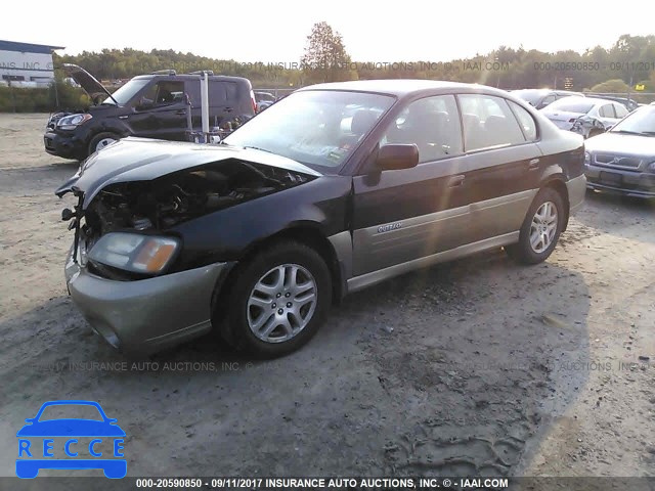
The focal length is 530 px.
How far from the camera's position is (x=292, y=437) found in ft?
8.66

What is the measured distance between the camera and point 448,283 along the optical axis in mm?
4625

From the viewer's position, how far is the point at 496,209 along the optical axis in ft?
14.9

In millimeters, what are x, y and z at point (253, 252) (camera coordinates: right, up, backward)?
(-443, -40, -3143)

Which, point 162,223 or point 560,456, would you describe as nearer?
point 560,456

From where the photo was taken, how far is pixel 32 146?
14000 millimetres

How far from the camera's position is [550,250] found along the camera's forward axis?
527 cm

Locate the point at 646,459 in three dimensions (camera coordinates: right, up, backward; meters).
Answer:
(1.55, -1.04, -2.56)

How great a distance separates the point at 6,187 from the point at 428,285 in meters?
7.09

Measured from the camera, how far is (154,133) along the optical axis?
1028 cm

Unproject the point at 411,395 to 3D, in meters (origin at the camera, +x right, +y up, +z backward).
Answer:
(0.48, -0.85, -2.99)

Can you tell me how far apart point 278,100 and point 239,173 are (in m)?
1.76

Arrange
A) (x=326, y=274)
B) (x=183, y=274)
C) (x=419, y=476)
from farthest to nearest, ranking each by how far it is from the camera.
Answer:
(x=326, y=274), (x=183, y=274), (x=419, y=476)

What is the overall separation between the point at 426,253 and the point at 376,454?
1.90m

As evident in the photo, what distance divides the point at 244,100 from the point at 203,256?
895 cm

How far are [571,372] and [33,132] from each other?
19.2m

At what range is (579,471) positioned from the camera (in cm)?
248

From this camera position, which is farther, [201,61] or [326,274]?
[201,61]

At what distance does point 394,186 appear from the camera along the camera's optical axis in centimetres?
375

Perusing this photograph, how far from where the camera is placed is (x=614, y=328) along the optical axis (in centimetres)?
390

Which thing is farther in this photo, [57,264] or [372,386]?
[57,264]

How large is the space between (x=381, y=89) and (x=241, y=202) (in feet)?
5.60

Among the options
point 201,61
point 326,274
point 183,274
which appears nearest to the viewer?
point 183,274
